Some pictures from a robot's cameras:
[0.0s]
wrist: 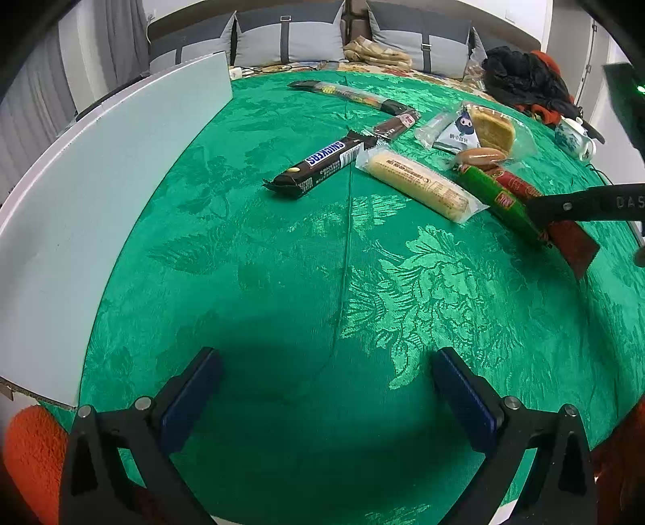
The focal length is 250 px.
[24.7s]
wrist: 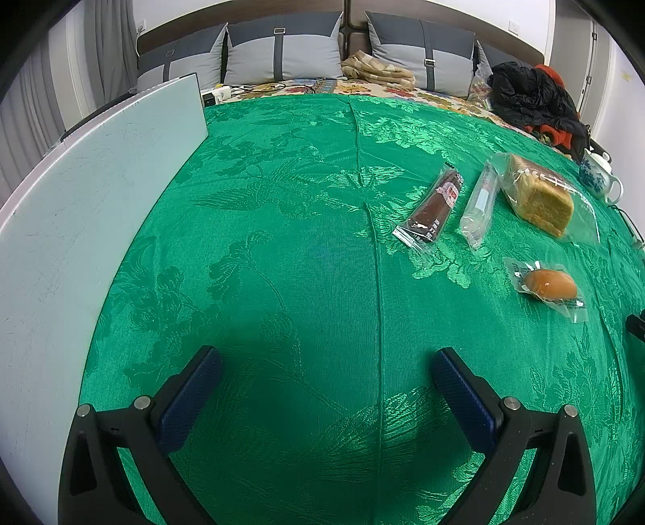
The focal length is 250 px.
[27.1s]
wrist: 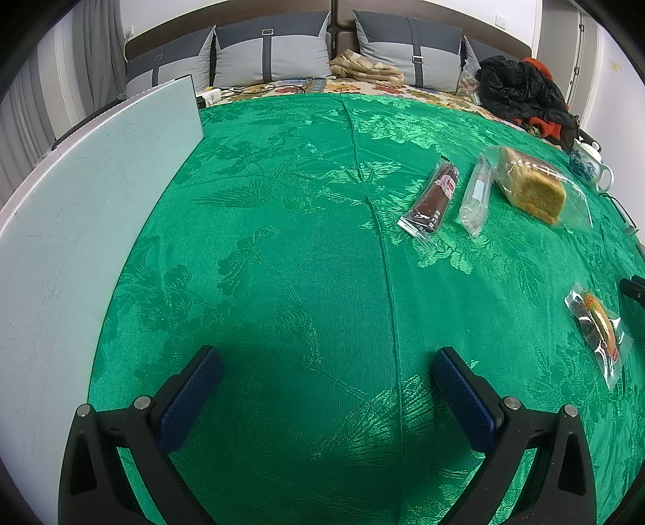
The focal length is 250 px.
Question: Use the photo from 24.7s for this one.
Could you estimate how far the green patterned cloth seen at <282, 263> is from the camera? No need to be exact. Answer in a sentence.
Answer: The depth of the green patterned cloth seen at <282, 263> is 146 mm.

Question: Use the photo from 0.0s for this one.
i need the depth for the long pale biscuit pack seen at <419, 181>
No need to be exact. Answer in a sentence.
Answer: Measured from the camera, the long pale biscuit pack seen at <419, 181> is 159 mm away.

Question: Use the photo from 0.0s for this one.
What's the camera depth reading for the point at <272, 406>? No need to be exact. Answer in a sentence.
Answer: Seen from the camera, the point at <272, 406> lies at a depth of 99 mm.

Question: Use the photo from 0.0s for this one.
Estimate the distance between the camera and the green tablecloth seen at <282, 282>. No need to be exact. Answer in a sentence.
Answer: The green tablecloth seen at <282, 282> has a depth from the camera of 134 mm.

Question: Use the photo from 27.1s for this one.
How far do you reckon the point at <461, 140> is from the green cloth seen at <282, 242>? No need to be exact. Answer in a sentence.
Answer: Going straight from the point at <461, 140> to the green cloth seen at <282, 242> covers 309 mm.

